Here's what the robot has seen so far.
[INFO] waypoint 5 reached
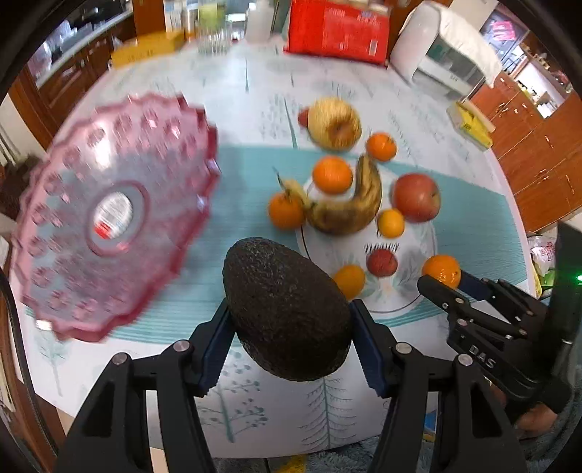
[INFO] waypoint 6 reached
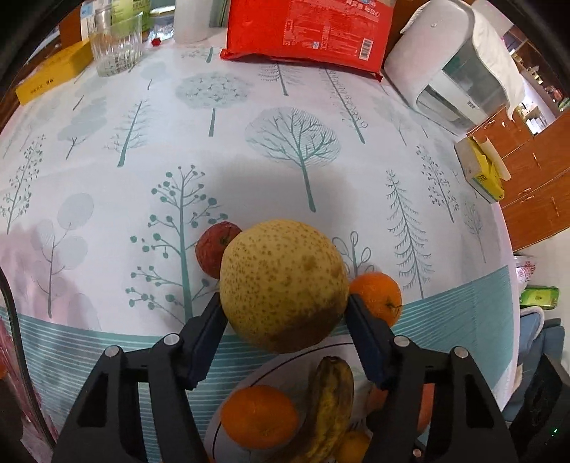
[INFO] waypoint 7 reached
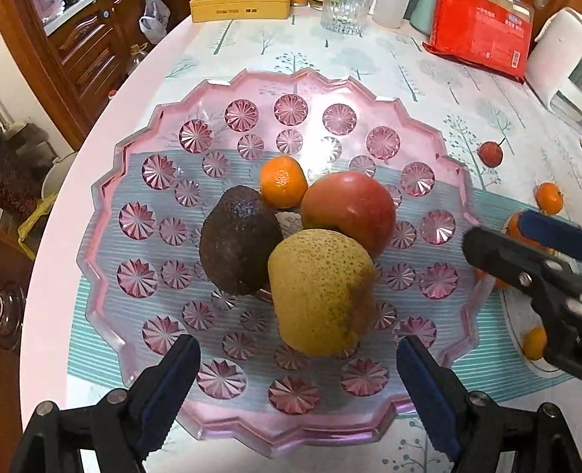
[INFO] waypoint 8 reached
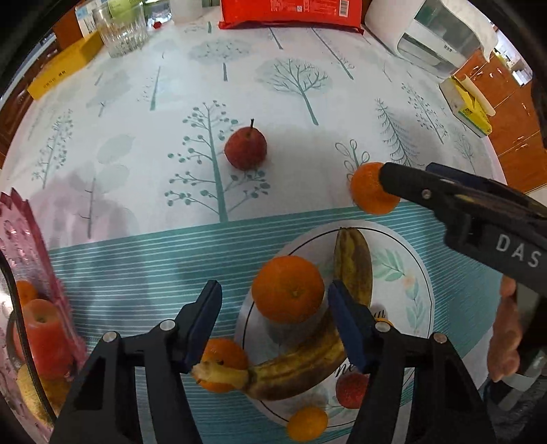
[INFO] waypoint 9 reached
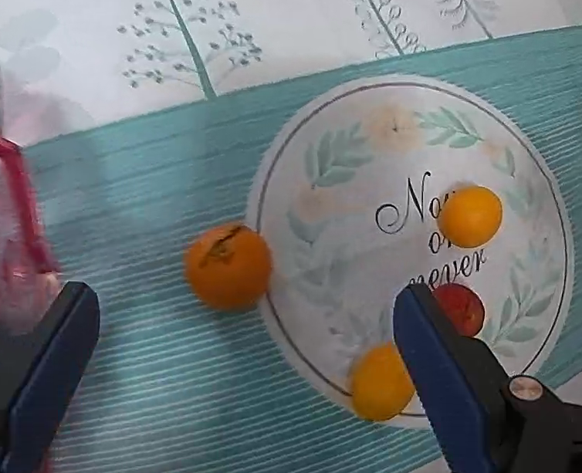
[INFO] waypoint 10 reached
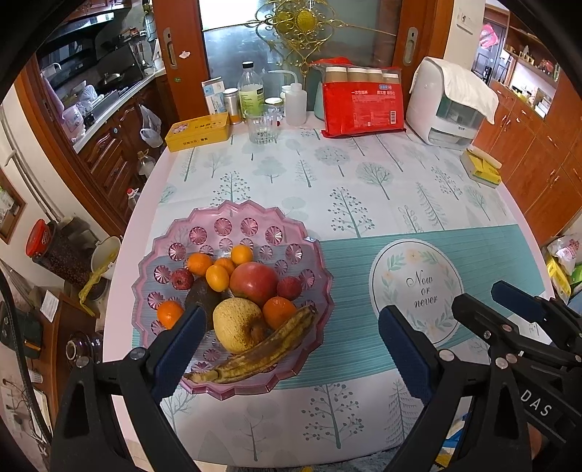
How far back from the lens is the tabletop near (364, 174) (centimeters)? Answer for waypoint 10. That's 47.3 cm.
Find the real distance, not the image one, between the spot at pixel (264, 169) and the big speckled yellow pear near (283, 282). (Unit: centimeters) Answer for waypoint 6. Looks like 11.6 cm.
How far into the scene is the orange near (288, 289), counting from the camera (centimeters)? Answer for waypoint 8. Close to 11.6 cm.
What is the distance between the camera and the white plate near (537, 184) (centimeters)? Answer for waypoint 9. The white plate near (537, 184) sits about 27.4 cm away.
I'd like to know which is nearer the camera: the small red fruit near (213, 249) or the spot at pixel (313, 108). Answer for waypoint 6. Looks like the small red fruit near (213, 249).
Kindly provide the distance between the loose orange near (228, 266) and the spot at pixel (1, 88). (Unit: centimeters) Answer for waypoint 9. About 18.7 cm.
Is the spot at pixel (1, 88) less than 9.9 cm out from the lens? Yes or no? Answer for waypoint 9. No.
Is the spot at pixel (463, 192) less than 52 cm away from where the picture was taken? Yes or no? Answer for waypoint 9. Yes.
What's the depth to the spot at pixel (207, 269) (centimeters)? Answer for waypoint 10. I'd estimate 28.4 cm.
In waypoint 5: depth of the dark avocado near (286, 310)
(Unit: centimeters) The depth is 8.6 cm.
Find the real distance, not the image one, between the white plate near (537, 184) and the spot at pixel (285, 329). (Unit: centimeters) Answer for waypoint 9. Close to 18.2 cm.
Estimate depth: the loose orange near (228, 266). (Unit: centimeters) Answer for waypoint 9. It's 20.2 cm away.
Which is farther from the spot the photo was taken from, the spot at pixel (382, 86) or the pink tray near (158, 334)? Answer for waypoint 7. The spot at pixel (382, 86) is the farther one.
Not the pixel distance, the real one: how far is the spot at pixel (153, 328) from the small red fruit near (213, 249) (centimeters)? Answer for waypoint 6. About 6.9 cm, straight-line.
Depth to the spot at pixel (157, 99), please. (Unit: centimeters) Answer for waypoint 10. 144.4 cm or so.
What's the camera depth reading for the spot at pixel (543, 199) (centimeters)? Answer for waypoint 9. Somewhere near 27.2 cm.
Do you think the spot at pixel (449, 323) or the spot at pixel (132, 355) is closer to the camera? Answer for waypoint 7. The nearer one is the spot at pixel (132, 355).
